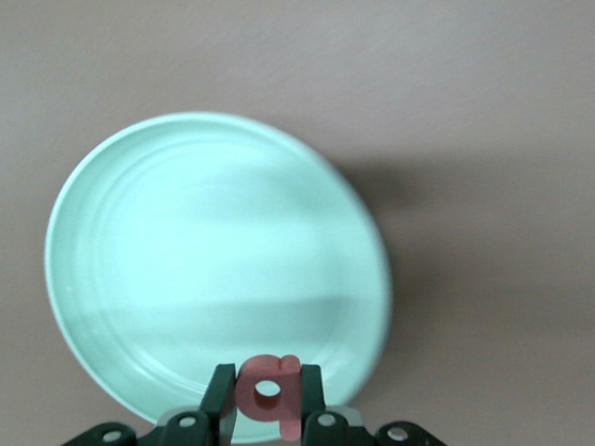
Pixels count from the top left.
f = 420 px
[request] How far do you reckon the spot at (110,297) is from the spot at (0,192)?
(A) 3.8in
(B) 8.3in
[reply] A
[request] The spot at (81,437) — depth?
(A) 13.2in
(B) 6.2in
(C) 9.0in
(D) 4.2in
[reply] D
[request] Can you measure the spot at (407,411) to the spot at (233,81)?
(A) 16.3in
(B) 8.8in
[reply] B
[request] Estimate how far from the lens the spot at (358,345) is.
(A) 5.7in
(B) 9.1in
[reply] B
